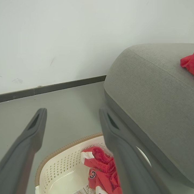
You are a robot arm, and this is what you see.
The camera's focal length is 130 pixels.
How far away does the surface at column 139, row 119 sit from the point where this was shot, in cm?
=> 52.9 cm
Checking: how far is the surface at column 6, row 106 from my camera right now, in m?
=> 0.553 m
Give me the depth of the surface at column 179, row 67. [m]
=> 0.440 m
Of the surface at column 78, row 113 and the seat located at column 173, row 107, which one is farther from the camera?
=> the surface at column 78, row 113
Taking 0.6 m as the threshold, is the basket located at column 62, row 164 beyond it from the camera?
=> no
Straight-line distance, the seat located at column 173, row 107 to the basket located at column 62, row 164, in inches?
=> 14.4 in
